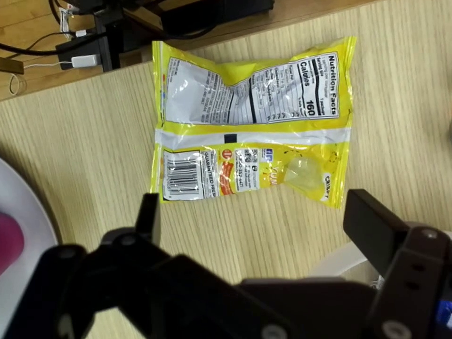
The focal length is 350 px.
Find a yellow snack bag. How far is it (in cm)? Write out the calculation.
Position in the image: (251, 132)
Opposite edges: (158, 119), (351, 122)
Size in pixels = √((351 - 158)² + (122 - 119)²) = 193 px
Real size ≈ 14.7 cm
Depth = focal length × real size / size in pixels = 350 × 14.7 / 193 = 26.7 cm
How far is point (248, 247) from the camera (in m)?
0.316
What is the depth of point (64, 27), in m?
0.962
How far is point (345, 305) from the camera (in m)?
0.087
